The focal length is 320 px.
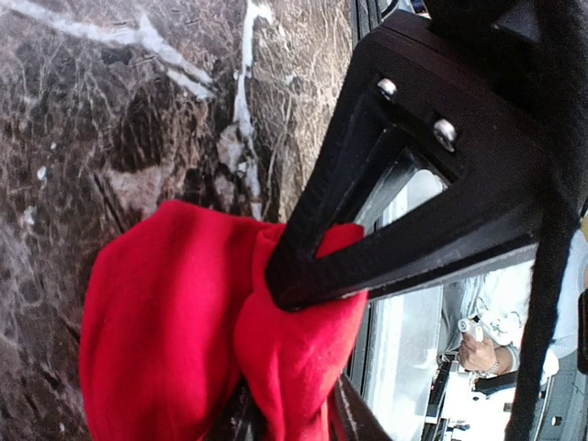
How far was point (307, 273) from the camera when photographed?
79 mm

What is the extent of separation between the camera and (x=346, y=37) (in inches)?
7.35

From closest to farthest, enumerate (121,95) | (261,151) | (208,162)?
1. (121,95)
2. (208,162)
3. (261,151)

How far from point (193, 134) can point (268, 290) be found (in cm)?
4.8

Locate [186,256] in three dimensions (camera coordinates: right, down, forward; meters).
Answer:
(-0.024, 0.008, 0.072)

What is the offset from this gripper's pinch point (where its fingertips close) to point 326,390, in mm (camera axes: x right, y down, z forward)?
(8, -10, -20)

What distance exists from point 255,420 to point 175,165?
0.226 feet

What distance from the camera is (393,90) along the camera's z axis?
2.67 inches

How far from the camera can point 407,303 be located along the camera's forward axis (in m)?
0.282

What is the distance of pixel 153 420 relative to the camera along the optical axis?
0.188 ft

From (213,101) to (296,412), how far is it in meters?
0.088

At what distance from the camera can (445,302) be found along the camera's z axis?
786mm

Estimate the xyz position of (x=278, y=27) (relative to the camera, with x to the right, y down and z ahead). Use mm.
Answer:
(-3, -84, 118)

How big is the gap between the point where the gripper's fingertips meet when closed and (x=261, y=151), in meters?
0.079

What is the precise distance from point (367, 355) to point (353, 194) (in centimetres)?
15.4

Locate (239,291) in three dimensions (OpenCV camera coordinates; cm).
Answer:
(-1.3, 1.9, 8.4)

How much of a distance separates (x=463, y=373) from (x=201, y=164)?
3.192ft

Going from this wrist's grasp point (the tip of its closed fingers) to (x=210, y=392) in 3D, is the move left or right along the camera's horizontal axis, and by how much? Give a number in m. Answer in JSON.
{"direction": "left", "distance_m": 0.021}

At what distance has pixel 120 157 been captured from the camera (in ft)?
0.208

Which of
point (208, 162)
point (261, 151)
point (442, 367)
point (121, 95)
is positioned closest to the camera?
point (121, 95)

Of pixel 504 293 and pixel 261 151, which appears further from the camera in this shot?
pixel 504 293

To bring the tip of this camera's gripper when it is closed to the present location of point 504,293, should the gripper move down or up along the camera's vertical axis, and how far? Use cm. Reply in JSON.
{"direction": "down", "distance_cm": 16.6}

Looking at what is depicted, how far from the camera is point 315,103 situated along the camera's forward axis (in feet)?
0.466

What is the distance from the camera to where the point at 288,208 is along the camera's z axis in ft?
0.395

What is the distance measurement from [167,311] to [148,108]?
4.9 centimetres

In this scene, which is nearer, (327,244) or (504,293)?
(327,244)

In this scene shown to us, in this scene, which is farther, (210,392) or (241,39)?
(241,39)
